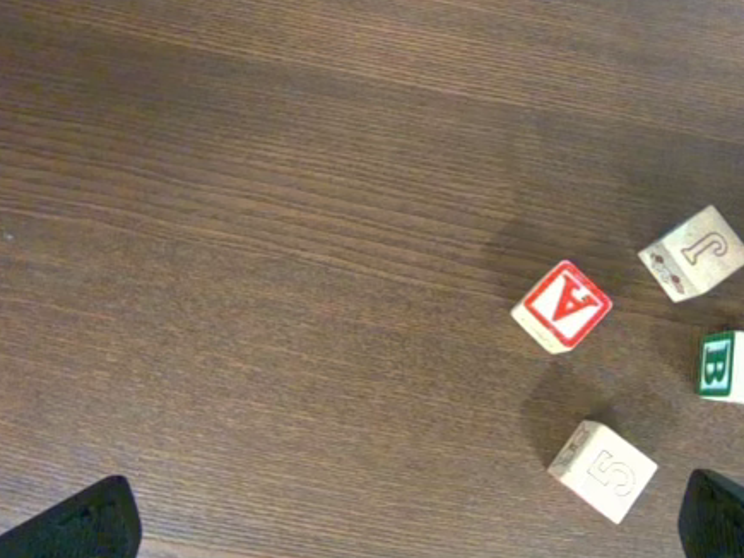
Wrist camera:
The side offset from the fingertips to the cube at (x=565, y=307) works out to sixty-seven millimetres right.
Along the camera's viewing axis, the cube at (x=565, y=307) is two hundred forty-four millimetres out.
